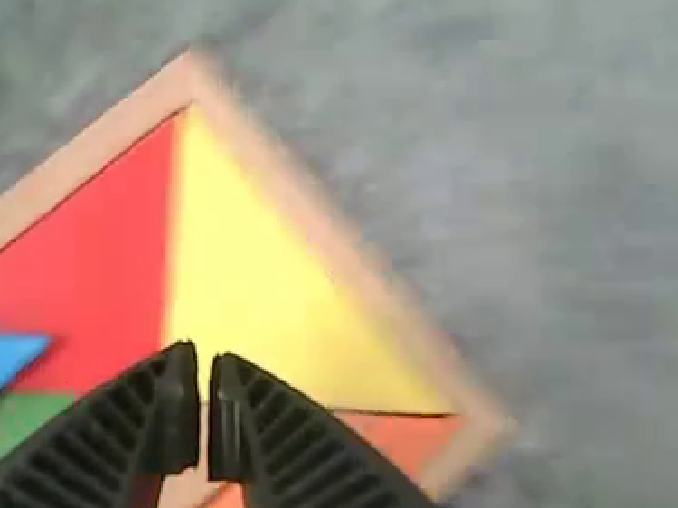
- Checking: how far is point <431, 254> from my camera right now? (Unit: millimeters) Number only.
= 216
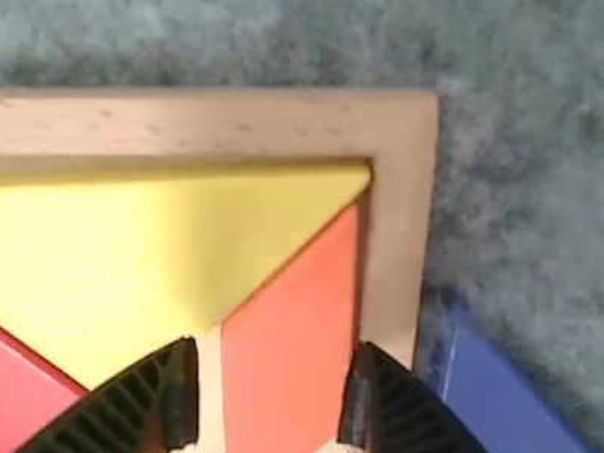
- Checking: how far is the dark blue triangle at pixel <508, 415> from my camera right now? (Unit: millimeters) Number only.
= 142
